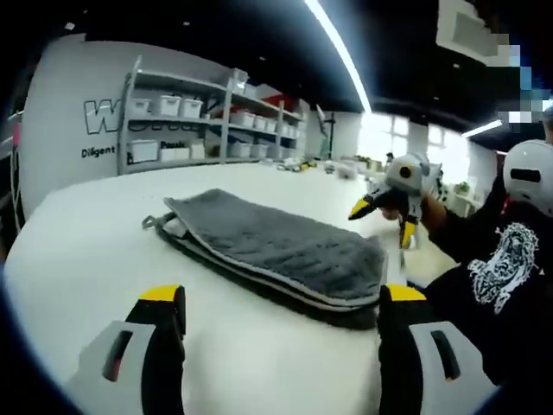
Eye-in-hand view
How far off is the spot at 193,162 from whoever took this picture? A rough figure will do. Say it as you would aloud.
two hundred thirty-one centimetres
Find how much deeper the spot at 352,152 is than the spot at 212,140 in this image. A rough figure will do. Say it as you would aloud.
two hundred forty-nine centimetres
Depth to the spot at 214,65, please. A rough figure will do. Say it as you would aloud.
two hundred fifty-two centimetres
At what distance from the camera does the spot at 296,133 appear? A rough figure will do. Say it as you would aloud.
four hundred fifty-two centimetres
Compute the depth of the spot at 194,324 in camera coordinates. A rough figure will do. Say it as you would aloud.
twelve centimetres
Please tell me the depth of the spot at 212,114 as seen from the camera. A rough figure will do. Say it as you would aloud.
two hundred seventy-eight centimetres
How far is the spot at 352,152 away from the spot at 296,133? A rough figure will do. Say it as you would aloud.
two hundred twelve centimetres
